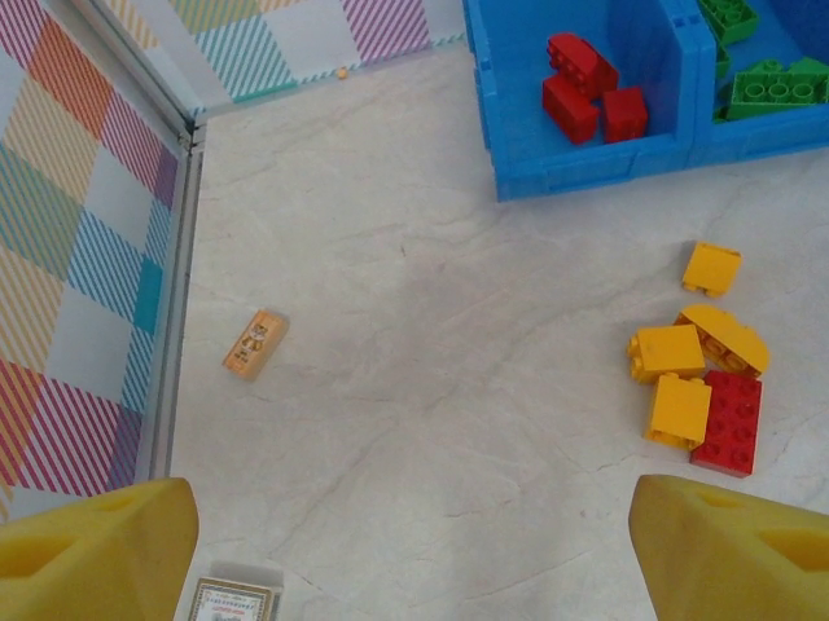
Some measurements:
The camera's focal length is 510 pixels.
Is the small tan block located at <255, 342> too broad to fit between fingers with a 0.6 inches opening?
(A) No
(B) Yes
B
Vertical direction only, in the image: which way is the small tan block located at <255, 342> from the small labelled box located at <235, 599>, up or down?
(A) up
(B) down
A
what sideways direction should the small tan block located at <255, 342> move in to be centred in the image horizontally?
(A) right
(B) left
A
